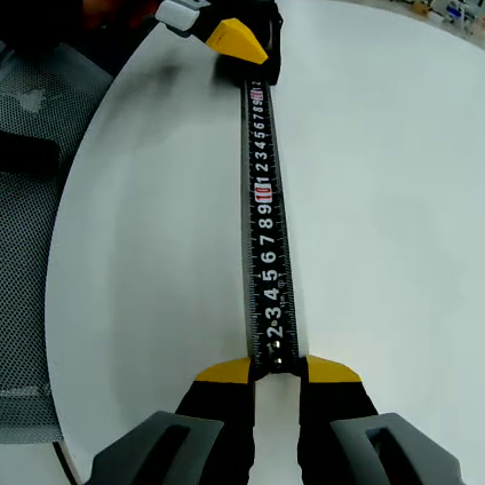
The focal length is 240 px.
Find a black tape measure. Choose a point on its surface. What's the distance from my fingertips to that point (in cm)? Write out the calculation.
Where the fingertips would meet: at (285, 349), depth ≈ 12.5 cm
Black tape measure: at (269, 284), depth ≈ 11.9 cm
Forward = object depth - fingertip depth = 11.9 - 12.5 = -0.6 cm
Right of the fingertips ≈ -0.8 cm
Down from the fingertips ≈ -3.9 cm
Straight-line distance = √(forward² + right² + down²) = √((-0.6)² + (-0.8)² + (-3.9)²) = 4.0 cm
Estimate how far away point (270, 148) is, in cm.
14.9
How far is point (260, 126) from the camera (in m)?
0.15
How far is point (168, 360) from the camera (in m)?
0.12
